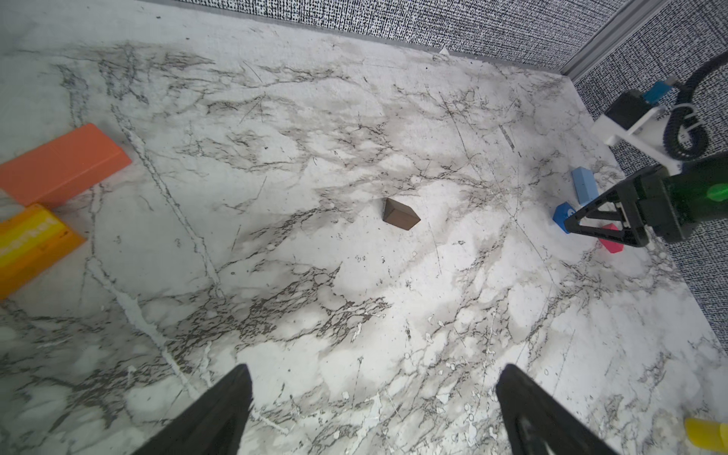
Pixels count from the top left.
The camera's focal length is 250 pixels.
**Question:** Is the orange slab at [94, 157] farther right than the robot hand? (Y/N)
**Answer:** N

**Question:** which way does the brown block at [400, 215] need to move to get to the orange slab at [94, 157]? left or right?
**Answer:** left

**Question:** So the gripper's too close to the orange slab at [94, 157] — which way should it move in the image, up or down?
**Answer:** down

